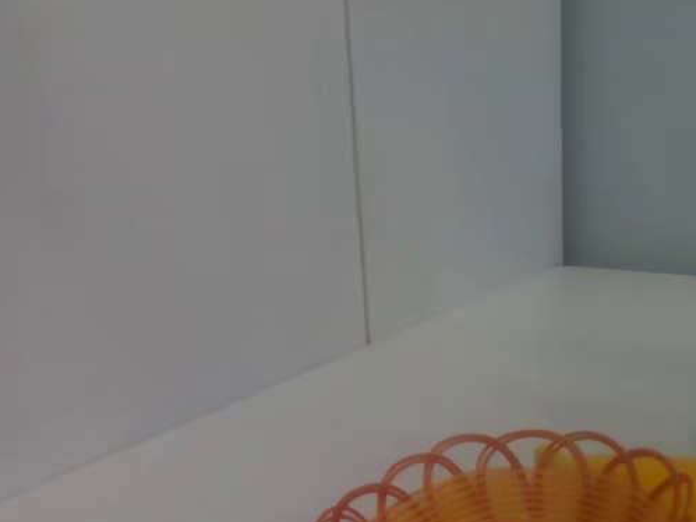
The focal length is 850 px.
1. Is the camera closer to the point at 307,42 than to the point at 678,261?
yes
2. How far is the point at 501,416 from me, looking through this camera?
56.3 centimetres
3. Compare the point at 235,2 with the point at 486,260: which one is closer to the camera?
the point at 235,2
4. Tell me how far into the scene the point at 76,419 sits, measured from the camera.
52.4 centimetres
